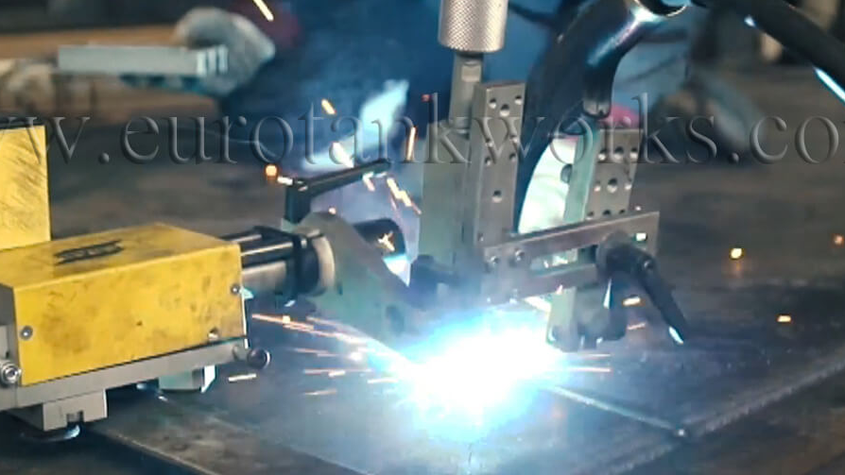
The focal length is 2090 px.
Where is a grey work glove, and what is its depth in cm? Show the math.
Location: (213, 35)
Opposite edges: (126, 82), (266, 35)
Span in pixels = sqrt((266 - 126)**2 + (82 - 35)**2) = 148 px
Physical span ~ 16.1 cm
Distance = focal length * physical span / span in pixels = 2090 * 16.1 / 148 = 227.4 cm
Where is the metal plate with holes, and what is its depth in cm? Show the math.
Location: (552, 243)
Opposite edges: (485, 281), (658, 222)
Span in pixels = sqrt((658 - 485)**2 + (281 - 222)**2) = 183 px
Physical span ~ 11.9 cm
Distance = focal length * physical span / span in pixels = 2090 * 11.9 / 183 = 135.9 cm
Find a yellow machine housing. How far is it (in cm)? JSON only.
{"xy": [72, 272], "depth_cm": 130.3}
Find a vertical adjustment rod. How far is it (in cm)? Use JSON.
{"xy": [471, 38], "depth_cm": 130.4}
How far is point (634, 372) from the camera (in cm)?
149.8
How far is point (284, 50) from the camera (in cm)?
230.3
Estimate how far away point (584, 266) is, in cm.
137.8
